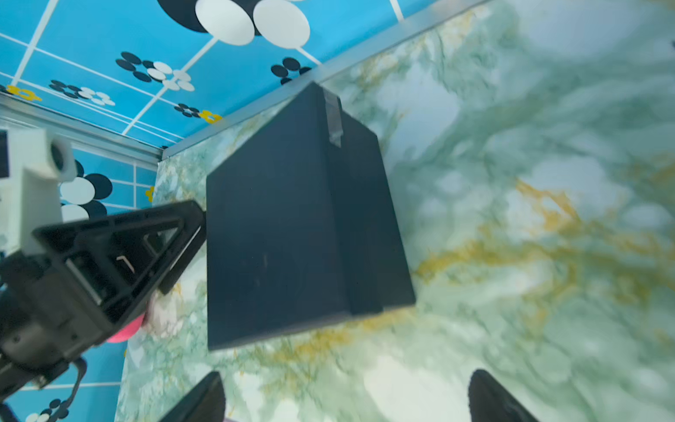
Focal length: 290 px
What is the distance between the camera and point [392, 287] (inches)? Return JSON.
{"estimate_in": 6.7}

What is the distance between the camera and point [392, 191] (inches)? Return JSON.
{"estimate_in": 8.7}

How far from the camera would you say point [658, 214] is (inches)? Return JSON.
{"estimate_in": 5.1}

What depth does the camera see point [53, 144] at (inches)? Return JSON.
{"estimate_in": 7.9}

Judging by depth only, is point [527, 70] nearer to the viewer than point [44, 47]? Return JSON.
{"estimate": true}

Can you tell how far point [624, 61] is from the camera (inches)? Return JSON.
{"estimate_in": 5.9}

Quick check: how far is point [392, 287] from point [527, 70] (inches)? Return JSON.
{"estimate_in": 5.8}

